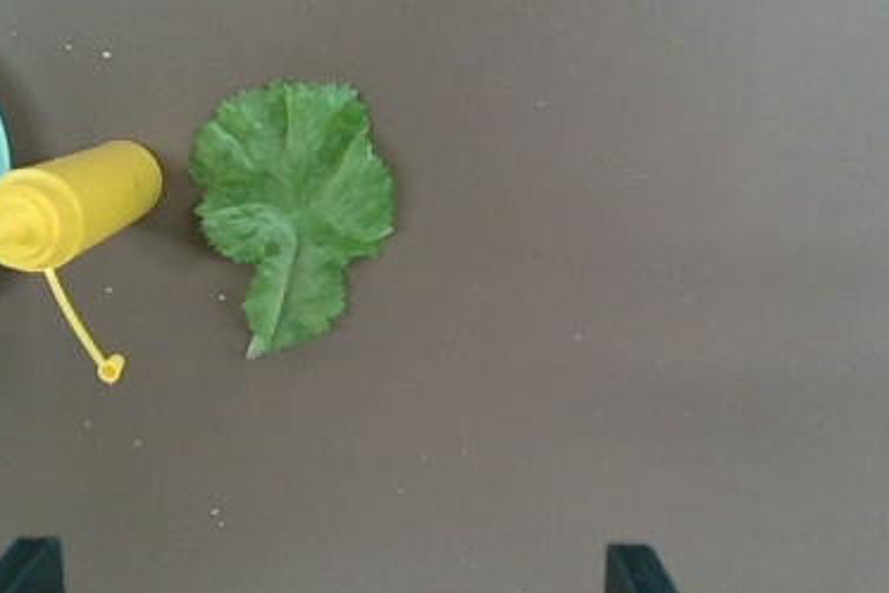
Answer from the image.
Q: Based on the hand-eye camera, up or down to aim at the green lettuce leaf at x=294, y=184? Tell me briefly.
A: Up, as the camera sees it.
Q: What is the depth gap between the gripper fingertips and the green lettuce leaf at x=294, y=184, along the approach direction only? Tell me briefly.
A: Roughly 0.382m.
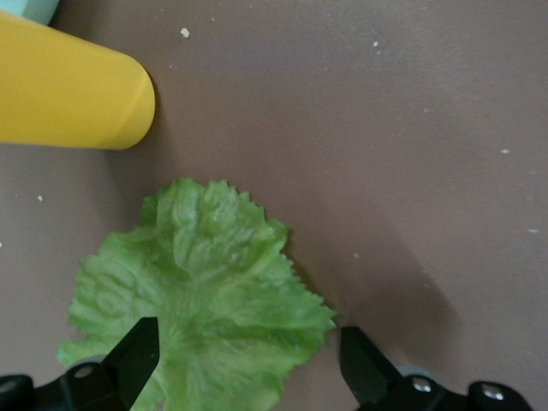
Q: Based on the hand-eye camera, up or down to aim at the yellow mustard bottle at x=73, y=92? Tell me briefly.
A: Up, as the camera sees it.
